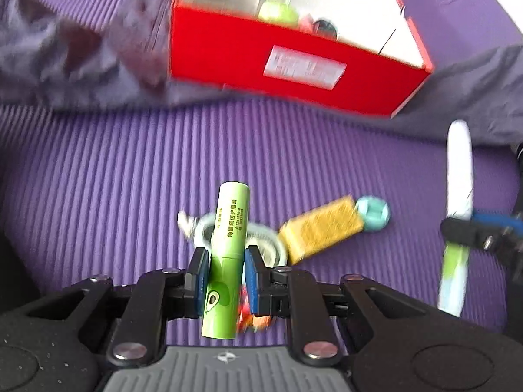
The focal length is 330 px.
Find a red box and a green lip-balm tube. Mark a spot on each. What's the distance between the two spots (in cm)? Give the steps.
Red box: at (294, 70), depth: about 31.8 cm
Green lip-balm tube: at (227, 257), depth: about 14.5 cm
Difference across the image: about 16.2 cm
Depth difference = 31.8 - 14.5 = 17.3 cm
Total distance = sqrt(difference across the image^2 + depth difference^2) = sqrt(16.2^2 + 17.3^2) = 23.7 cm
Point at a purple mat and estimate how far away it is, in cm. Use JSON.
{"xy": [64, 192], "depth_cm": 27.9}
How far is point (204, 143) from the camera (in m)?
0.325
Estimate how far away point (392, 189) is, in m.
0.333
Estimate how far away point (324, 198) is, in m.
0.315
